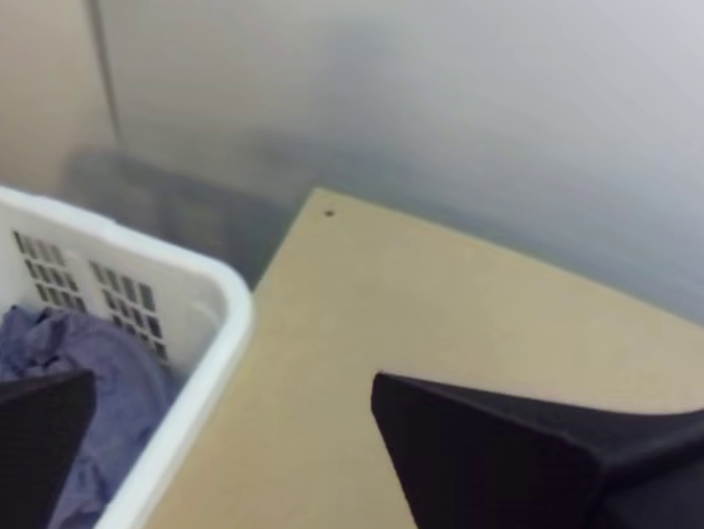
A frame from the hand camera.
The photo places the surface at (x=196, y=246) at a depth of 81 cm.
The distance between the lens and the surface at (x=354, y=250) is 39 cm.
Of the surface at (x=342, y=477) and the surface at (x=255, y=202), the one nearer the lens is the surface at (x=342, y=477).
From where the picture was taken, the surface at (x=180, y=199) is about 73 cm away.
Given the surface at (x=472, y=95) and the surface at (x=172, y=294), the farther one from the lens is the surface at (x=472, y=95).
In the real scene, the surface at (x=342, y=477) and the surface at (x=472, y=95) are separated by 37 cm, point to point.
